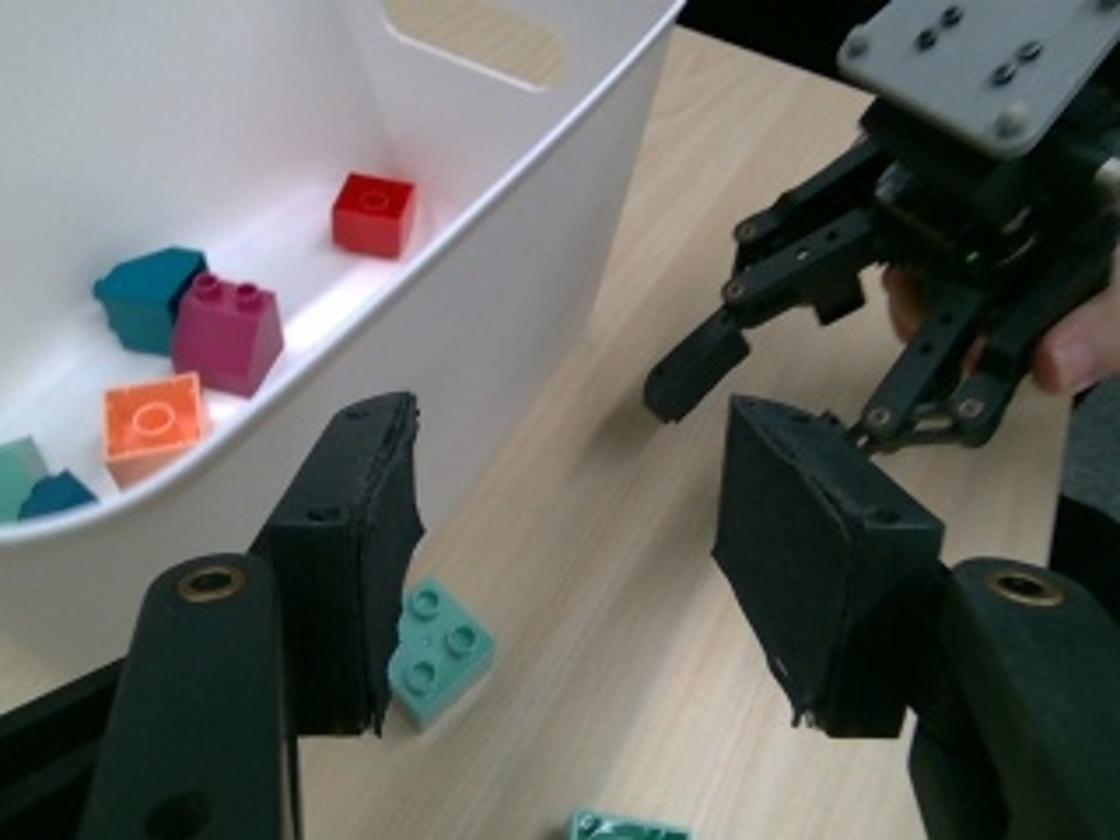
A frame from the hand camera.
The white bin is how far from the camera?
24.7 cm.
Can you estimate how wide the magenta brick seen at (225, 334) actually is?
3.9 cm.
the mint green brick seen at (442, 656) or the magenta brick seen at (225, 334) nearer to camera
The mint green brick.
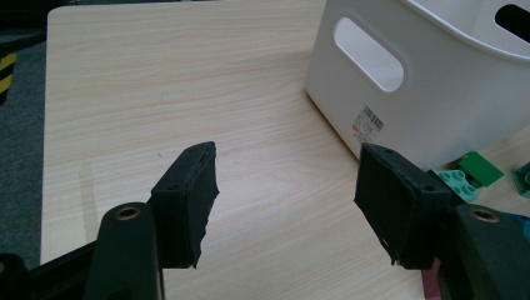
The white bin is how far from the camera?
18.6 cm.
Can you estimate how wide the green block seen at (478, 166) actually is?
2.1 cm.
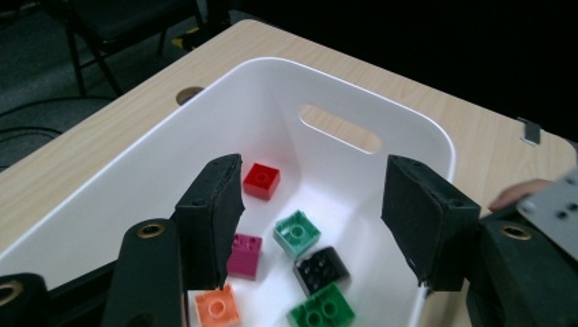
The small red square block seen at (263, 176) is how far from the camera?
32.5 cm.
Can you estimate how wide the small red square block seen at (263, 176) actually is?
3.4 cm.
